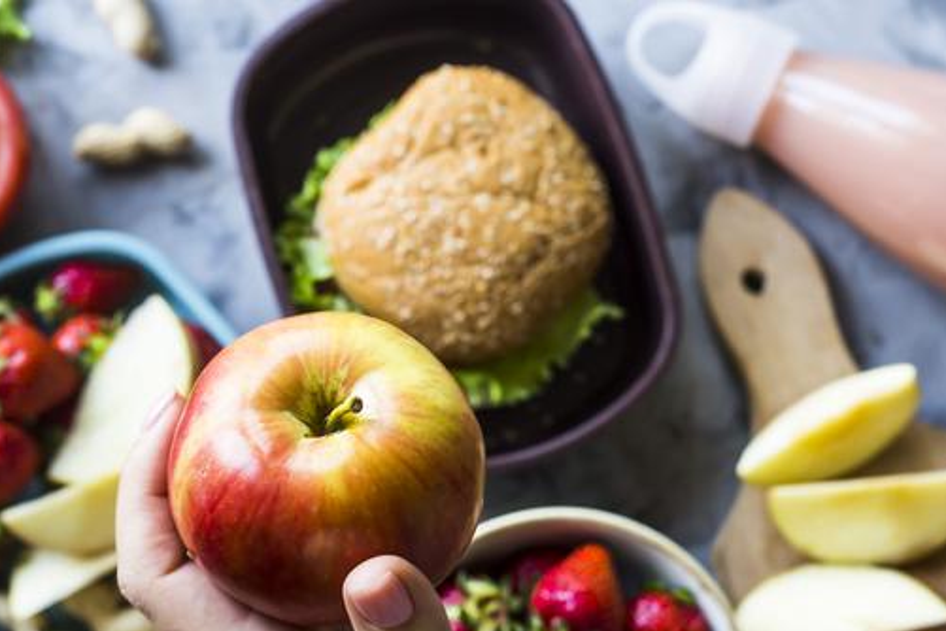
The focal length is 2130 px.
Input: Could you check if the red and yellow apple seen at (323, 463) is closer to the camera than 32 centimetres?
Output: Nope
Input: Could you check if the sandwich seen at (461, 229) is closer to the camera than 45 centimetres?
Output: Nope
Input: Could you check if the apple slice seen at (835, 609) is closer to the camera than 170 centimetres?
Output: Yep
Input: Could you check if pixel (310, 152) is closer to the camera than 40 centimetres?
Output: Nope
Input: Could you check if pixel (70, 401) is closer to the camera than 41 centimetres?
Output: Nope
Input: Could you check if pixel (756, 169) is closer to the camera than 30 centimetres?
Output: Nope
